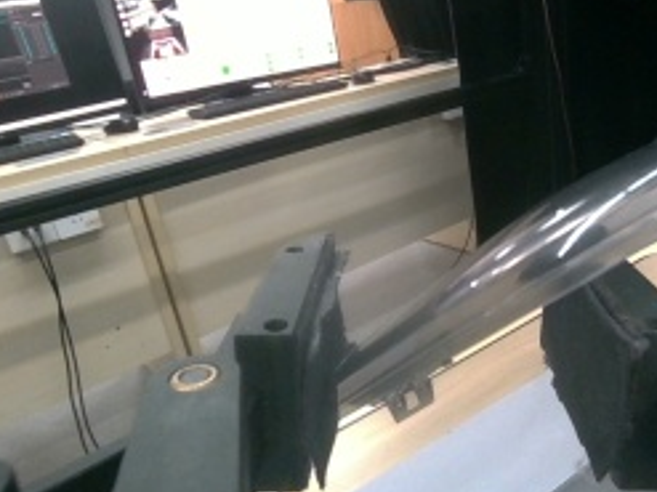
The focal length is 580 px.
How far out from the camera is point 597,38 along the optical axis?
1228 millimetres

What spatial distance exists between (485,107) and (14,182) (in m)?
0.965

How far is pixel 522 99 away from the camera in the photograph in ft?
4.286

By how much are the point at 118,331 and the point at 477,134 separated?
0.921m

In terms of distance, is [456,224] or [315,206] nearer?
[315,206]

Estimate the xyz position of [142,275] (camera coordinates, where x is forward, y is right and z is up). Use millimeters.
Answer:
(1331, -409, -65)

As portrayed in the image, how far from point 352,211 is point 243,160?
61.8cm

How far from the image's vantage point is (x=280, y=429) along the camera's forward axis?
0.250 ft

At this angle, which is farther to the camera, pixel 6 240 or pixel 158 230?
pixel 158 230

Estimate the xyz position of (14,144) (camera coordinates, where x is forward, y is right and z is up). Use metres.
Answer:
(1.465, -0.748, 0.243)

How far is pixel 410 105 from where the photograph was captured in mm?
1174

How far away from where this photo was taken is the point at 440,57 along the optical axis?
1856 millimetres

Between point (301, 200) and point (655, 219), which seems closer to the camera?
point (655, 219)

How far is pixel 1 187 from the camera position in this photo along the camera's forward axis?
1.092 meters

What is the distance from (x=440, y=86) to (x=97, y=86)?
862 millimetres

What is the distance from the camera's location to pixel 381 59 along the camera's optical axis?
2.011 m

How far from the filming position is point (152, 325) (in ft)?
4.509
